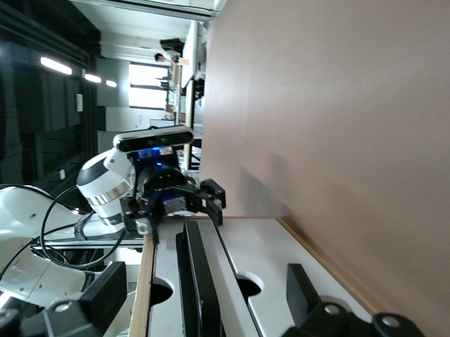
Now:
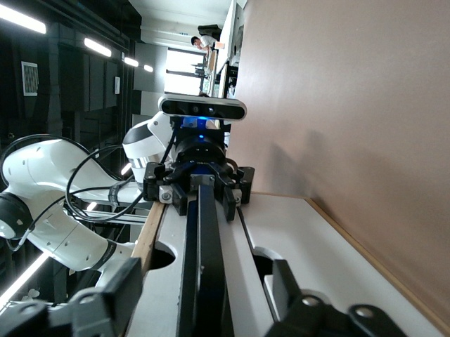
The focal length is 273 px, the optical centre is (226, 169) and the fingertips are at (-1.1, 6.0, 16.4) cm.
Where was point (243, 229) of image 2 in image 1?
[225, 255]
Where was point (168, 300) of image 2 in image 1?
[174, 329]
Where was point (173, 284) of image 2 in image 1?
[175, 315]
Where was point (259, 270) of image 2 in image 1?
[242, 292]
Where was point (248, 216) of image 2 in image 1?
[227, 241]
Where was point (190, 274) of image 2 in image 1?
[189, 304]
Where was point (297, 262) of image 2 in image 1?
[273, 281]
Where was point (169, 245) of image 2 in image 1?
[166, 279]
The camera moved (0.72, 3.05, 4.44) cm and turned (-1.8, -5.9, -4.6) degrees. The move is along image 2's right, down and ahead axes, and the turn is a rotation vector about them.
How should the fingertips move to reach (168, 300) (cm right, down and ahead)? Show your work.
In image 1: (174, 329)
Lens distortion: small
Corrected for the turn = (174, 329) rotated by (1.8, 5.9, 4.6) degrees = (191, 312)
Shift in x = 191 - 168 = 23 px
Pixels from centre = 191 - 226 = -35 px
Depth = (focal length * move right - pixels from centre * move ahead) / shift = (273 * 0.72 - (-35) * 4.44) / 23 = (196.56 - (-155.4)) / 23 = 351.96 / 23 = 15.3 cm
Right of the camera = (x - centre x) * depth / focal length = (168 - 226) * 15.3 / 273 = -3.3 cm
Down from the camera = (y - centre y) * depth / focal length = (300 - 169) * 15.3 / 273 = 7.3 cm
From the fingertips = (right, down, depth) - fingertips = (-3.3, 7.3, 15.3) - (-1.1, 6.0, 16.4) = (-2.2, 1.3, -1.1) cm
Is that point where the fingertips would close? maybe
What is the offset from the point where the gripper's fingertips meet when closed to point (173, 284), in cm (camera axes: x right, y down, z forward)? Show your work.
In image 1: (175, 315)
Lens distortion: small
Corrected for the turn = (175, 315) rotated by (1.8, 5.9, 4.6) degrees = (193, 299)
Shift in x = 193 - 173 = 20 px
Pixels from centre = 193 - 226 = -33 px
Depth = (focal length * move right - pixels from centre * move ahead) / shift = (273 * 0.72 - (-33) * 4.44) / 20 = (196.56 - (-146.52)) / 20 = 343.08 / 20 = 17.2 cm
Right of the camera = (x - centre x) * depth / focal length = (173 - 226) * 17.2 / 273 = -3.3 cm
Down from the camera = (y - centre y) * depth / focal length = (284 - 169) * 17.2 / 273 = 7.2 cm
From the fingertips = (right, down, depth) - fingertips = (-3.3, 7.2, 17.2) - (-1.1, 6.0, 16.4) = (-2.2, 1.2, 0.8) cm
Is that point where the fingertips would close? maybe
